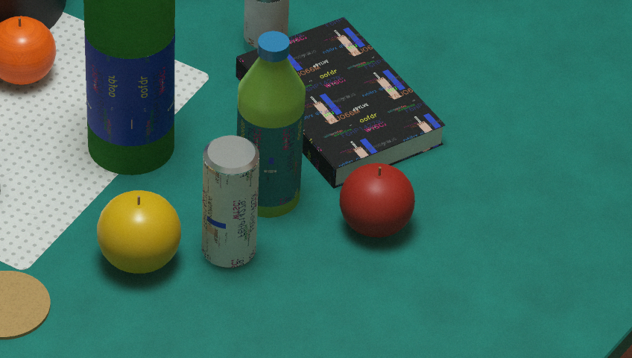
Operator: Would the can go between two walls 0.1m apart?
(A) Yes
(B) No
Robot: A
